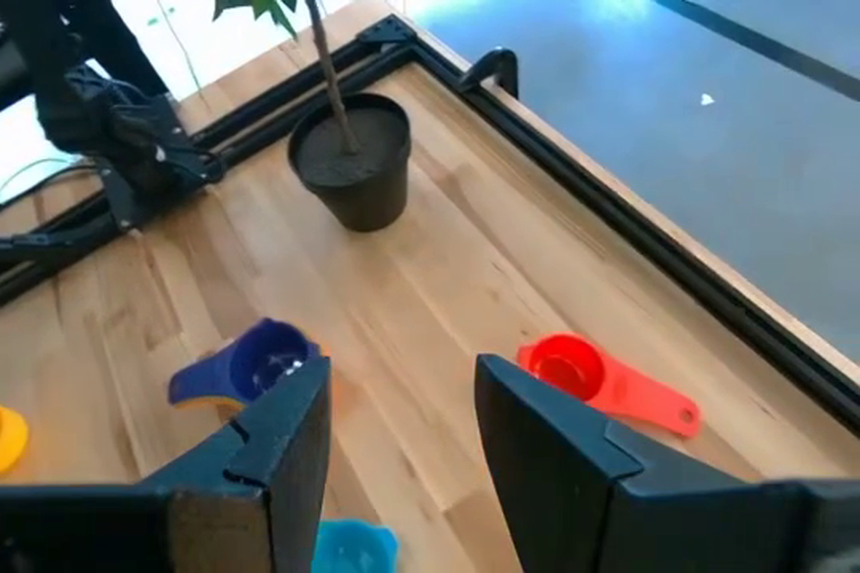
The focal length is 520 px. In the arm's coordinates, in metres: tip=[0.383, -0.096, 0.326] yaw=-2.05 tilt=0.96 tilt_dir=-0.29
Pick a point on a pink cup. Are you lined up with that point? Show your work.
Pink cup: pixel (604, 382)
Where the gripper would land if it went straight down: (491, 552)
Error right in the picture ≈ 0.099 m
Error up in the picture ≈ 0.110 m
Picture right, in the arm's axes = (cos(yaw), sin(yaw)) = (cos(-2.05), sin(-2.05)) = (-0.461, -0.887)
Picture up, in the arm's axes = (-sin(yaw), cos(yaw)) = (0.887, -0.461)
Move = error right × picture right + error up × picture up = 0.099 × (-0.461, -0.887) + 0.110 × (0.887, -0.461) = (0.052, -0.139) m
Target = tip + move = (0.383, -0.096) + (0.052, -0.139) = (0.435, -0.235) m
Distance to move = √(0.052² + (-0.139)²) = 0.148 m
Lined up (within 0.02 m)? 0.148 ≥ 0.02, so no
